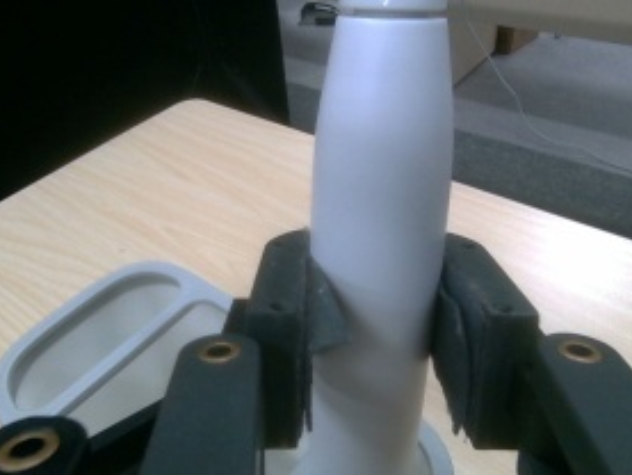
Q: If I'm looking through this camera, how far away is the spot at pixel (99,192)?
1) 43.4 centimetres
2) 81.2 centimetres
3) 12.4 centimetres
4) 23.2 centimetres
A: 1) 43.4 centimetres
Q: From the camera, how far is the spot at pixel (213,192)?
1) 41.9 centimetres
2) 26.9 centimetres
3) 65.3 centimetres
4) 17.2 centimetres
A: 1) 41.9 centimetres
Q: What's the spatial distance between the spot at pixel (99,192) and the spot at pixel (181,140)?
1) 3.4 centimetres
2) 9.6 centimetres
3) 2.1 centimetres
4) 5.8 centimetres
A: 2) 9.6 centimetres
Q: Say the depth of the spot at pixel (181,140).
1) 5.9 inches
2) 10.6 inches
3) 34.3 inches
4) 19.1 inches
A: 4) 19.1 inches
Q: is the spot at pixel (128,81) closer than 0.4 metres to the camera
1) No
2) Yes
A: 1) No
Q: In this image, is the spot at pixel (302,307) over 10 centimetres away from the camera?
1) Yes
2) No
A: 2) No
